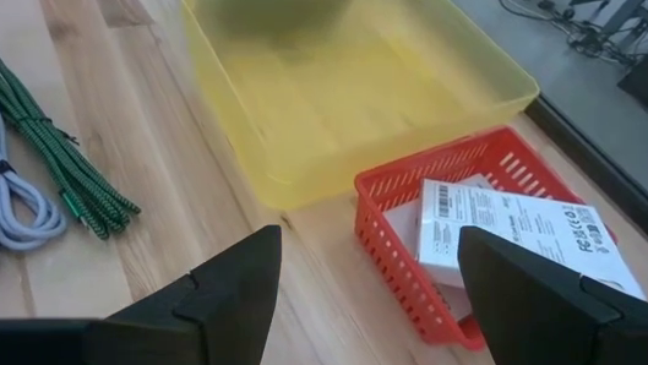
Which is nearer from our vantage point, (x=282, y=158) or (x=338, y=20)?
(x=282, y=158)

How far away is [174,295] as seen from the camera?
0.067 m

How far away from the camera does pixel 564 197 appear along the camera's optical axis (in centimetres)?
28.0

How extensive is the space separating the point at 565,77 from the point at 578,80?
4.01 inches

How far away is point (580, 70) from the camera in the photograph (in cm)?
234.7

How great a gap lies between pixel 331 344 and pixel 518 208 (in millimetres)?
147

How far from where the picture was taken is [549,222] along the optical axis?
247 mm

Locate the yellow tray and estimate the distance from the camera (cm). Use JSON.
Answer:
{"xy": [346, 83], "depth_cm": 37.8}

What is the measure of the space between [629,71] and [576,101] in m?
0.622

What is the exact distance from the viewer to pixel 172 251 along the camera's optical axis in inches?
9.68

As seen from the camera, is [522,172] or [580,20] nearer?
[522,172]

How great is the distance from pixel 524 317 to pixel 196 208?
0.226 m

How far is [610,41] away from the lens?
2.582m

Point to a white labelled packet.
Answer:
[505,230]

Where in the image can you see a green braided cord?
[58, 158]

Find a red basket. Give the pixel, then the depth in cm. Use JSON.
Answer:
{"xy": [413, 273], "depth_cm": 21.8}

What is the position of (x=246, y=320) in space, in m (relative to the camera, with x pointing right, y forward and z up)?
(-0.015, 0.078, -0.027)

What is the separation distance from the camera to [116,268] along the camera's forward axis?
23.2 cm

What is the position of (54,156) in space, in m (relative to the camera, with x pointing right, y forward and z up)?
(-0.166, 0.246, 0.016)

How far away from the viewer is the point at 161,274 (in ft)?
0.775

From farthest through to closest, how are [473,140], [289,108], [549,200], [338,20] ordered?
[338,20] → [289,108] → [473,140] → [549,200]
